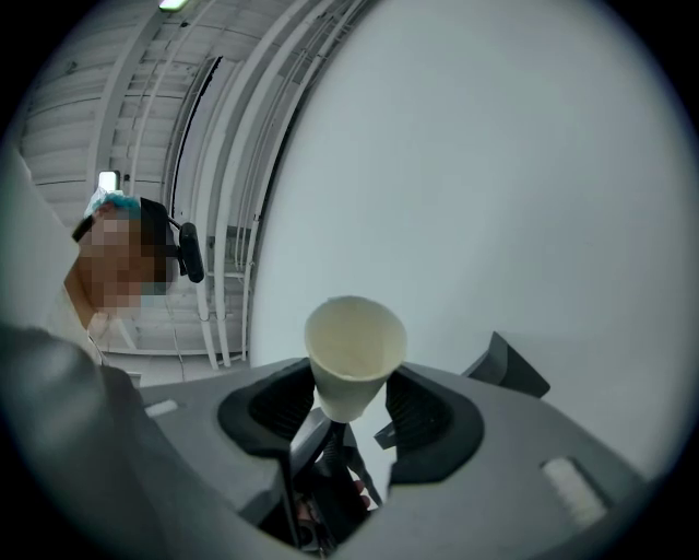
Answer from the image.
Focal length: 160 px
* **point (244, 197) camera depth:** 45 in.
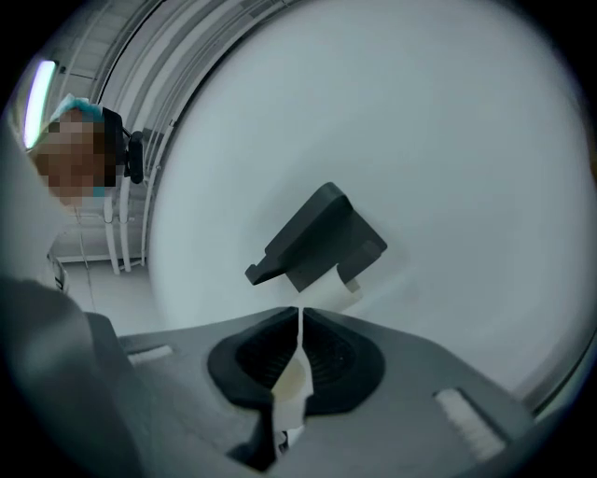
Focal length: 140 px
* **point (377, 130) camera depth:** 8 in.
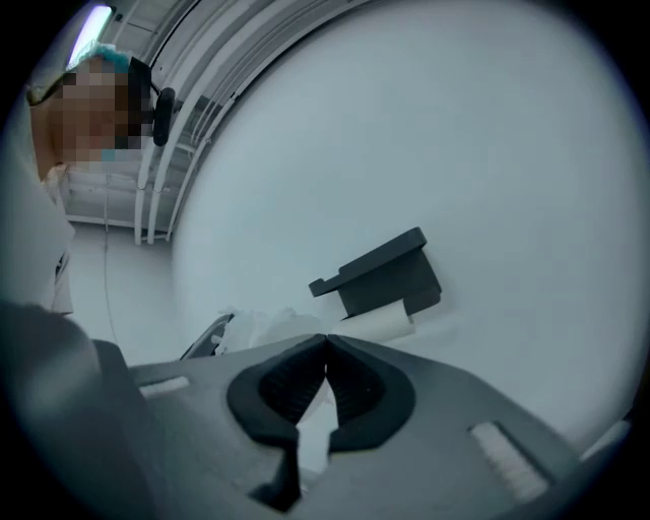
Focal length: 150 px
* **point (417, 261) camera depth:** 9 in.
